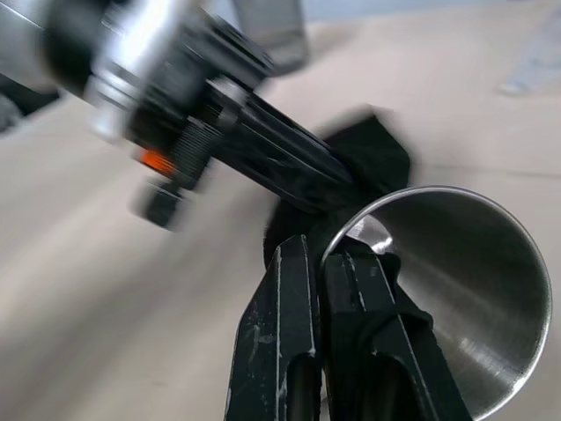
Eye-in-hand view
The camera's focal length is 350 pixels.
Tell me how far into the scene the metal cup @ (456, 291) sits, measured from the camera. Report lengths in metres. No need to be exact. 0.11 m
